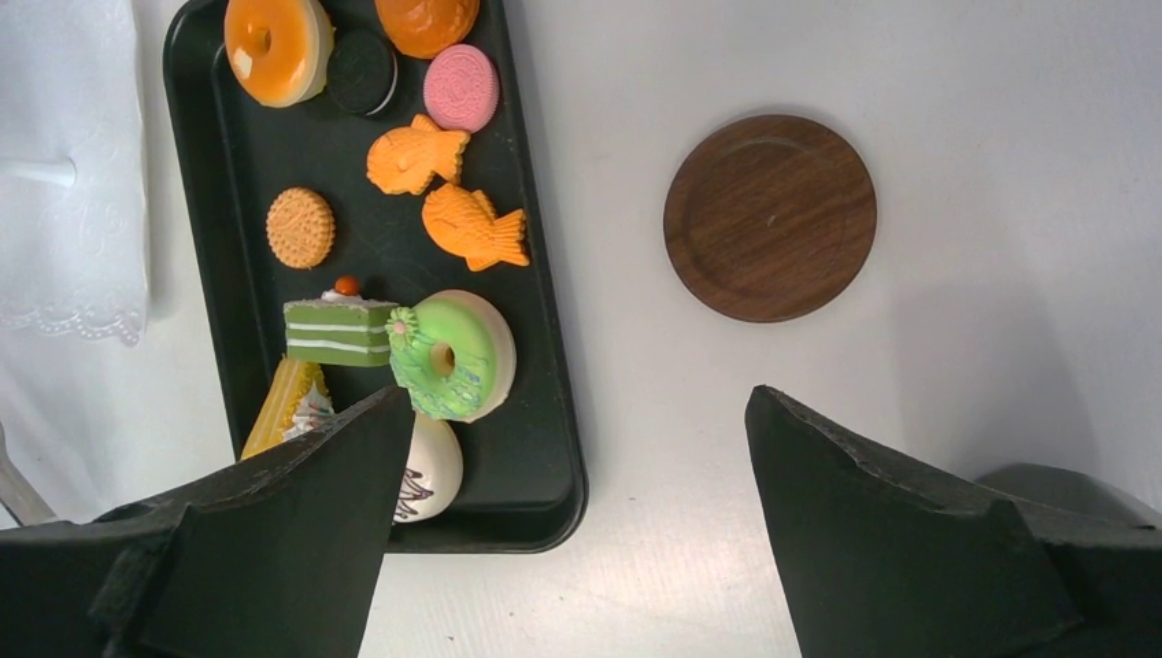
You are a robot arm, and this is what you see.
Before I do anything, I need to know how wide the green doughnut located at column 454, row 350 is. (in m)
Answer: about 0.066 metres
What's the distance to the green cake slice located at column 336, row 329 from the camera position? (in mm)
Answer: about 327 millimetres
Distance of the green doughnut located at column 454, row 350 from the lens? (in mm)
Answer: about 299 millimetres
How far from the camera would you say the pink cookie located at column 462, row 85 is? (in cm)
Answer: about 30.7 centimetres
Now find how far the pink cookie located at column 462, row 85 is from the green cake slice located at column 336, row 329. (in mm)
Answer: about 148 millimetres
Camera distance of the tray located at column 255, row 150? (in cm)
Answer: about 37.6 centimetres
